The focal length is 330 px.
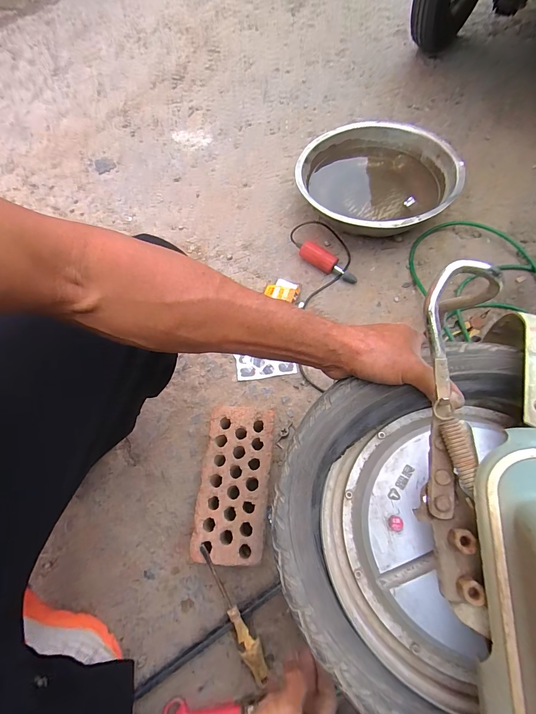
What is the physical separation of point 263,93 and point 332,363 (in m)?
1.26

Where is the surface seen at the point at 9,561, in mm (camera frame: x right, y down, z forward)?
(-261, 207, 333)

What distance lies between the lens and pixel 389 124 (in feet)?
3.00

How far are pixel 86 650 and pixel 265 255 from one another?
2.645 ft

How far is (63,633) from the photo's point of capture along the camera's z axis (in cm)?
47.2

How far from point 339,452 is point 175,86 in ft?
4.79

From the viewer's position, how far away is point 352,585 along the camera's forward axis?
12.29 inches

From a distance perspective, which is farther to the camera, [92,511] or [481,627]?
[92,511]

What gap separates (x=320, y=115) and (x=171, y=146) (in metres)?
0.51

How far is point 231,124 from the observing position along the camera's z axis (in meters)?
1.09

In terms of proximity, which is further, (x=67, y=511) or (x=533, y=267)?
(x=533, y=267)

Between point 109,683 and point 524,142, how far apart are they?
159.1 cm

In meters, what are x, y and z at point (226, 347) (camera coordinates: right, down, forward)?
(-0.039, -0.009, 0.312)

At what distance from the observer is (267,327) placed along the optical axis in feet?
0.98

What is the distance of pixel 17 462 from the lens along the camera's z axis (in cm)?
33.7

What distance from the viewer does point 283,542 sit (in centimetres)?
31.3

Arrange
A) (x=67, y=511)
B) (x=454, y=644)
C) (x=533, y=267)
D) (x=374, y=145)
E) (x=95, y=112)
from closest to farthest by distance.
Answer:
(x=454, y=644) < (x=67, y=511) < (x=533, y=267) < (x=374, y=145) < (x=95, y=112)

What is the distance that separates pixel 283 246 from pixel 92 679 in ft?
2.81

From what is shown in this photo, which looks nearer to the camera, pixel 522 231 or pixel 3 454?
pixel 3 454

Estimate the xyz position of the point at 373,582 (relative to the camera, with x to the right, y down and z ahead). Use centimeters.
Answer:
(9.6, 20.5, 29.9)

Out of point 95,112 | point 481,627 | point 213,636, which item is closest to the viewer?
point 481,627

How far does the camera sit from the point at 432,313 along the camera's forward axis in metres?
0.26

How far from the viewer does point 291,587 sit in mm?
305
